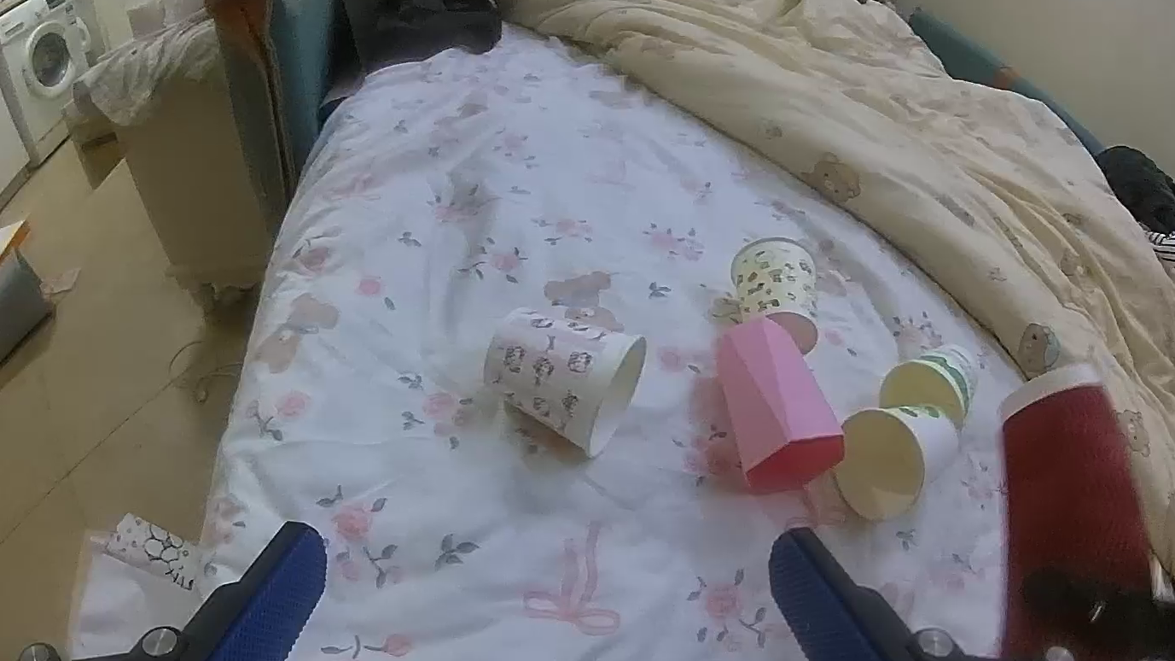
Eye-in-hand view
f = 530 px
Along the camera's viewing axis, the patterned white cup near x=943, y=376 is 286 mm out.
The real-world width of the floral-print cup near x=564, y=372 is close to 57 mm.
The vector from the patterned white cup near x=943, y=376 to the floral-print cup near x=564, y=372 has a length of 264 mm.
